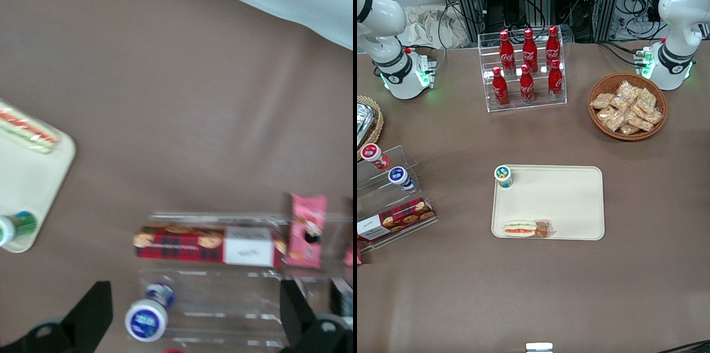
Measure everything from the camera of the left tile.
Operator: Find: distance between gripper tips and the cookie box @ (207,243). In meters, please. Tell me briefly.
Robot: 0.310 metres from the fingertips.
